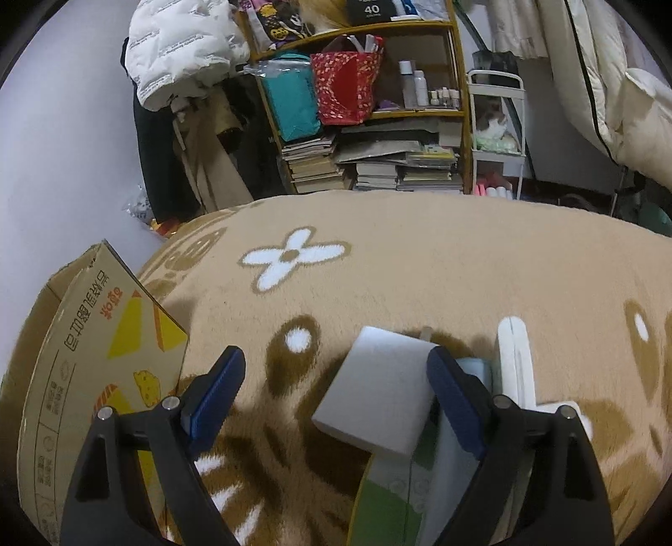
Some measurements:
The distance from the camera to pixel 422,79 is 67 cm.
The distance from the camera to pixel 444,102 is 69 cm.
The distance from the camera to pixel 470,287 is 17 cm.
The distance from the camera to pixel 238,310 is 21 cm.
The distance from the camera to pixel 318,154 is 85 cm.
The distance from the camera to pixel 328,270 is 22 cm.
